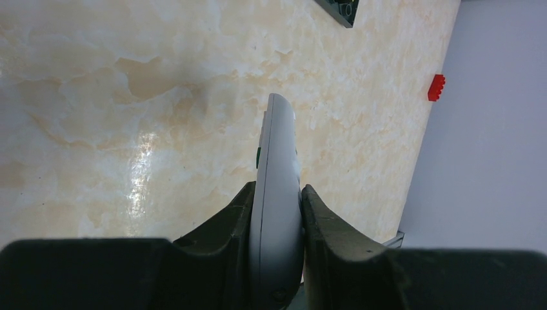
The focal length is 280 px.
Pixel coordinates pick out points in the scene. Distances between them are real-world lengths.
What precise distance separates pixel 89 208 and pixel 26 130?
0.202 ft

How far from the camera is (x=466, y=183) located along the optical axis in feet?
2.52

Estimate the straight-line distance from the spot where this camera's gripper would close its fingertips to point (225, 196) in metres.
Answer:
0.14

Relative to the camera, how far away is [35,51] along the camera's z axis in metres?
0.15

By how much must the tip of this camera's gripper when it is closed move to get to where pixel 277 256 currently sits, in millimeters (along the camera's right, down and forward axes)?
(0, 16, -53)

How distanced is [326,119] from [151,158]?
241mm

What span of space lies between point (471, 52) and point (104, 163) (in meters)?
0.94

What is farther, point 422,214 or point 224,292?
point 422,214

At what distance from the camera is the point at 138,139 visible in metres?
0.20

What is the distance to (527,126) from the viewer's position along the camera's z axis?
69.4cm

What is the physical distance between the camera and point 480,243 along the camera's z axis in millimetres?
739

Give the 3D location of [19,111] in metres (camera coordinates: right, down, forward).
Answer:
(-0.141, -0.024, 0.150)

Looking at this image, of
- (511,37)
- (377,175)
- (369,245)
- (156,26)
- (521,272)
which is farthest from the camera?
(511,37)

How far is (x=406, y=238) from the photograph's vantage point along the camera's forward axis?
2.816 ft

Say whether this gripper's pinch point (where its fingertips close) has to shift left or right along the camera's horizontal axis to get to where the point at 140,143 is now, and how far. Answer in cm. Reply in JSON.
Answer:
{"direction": "left", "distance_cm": 10.0}

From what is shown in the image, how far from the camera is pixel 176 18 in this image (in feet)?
0.66

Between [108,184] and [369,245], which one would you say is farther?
[108,184]

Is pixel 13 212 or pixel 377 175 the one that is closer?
pixel 13 212

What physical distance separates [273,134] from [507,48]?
885mm

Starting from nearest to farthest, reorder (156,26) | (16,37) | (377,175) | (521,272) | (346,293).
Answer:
(521,272) < (346,293) < (16,37) < (156,26) < (377,175)

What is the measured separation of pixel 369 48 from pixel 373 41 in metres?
0.01

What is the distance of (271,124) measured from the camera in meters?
0.16

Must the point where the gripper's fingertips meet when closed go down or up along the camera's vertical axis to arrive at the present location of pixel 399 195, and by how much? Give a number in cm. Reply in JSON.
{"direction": "down", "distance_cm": 8.8}

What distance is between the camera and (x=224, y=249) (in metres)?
0.07

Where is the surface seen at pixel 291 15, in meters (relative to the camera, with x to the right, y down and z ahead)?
(0.014, -0.144, 0.286)

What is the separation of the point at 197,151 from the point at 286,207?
6.00 inches

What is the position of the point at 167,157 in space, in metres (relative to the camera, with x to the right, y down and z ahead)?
(-0.088, 0.002, 0.221)
